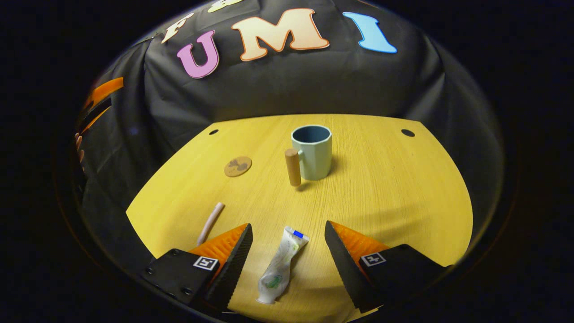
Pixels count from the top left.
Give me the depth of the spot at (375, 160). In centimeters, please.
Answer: I'd estimate 29.4 centimeters.
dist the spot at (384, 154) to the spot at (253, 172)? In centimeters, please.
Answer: Around 33.2 centimeters, point to point.
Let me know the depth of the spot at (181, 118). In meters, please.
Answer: Depth: 0.602 meters.
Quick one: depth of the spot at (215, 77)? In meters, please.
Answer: It's 0.467 meters away.
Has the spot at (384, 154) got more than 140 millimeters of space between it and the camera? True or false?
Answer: true
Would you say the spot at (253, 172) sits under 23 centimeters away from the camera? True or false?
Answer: false
